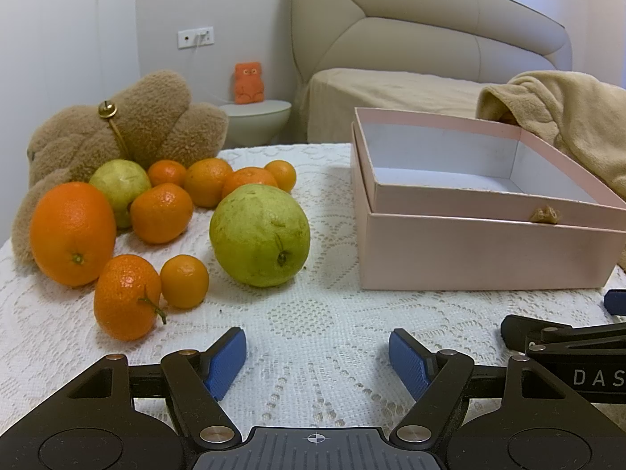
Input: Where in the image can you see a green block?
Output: This image doesn't seem to have a green block in it.
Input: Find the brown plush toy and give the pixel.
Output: <144, 118>
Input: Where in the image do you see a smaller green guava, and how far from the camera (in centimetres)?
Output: <120, 182>, 23 cm
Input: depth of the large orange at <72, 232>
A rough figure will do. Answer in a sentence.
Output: The camera is 17 cm from the large orange at <72, 232>.
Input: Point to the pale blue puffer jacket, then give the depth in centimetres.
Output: I don't see any pale blue puffer jacket in this image.
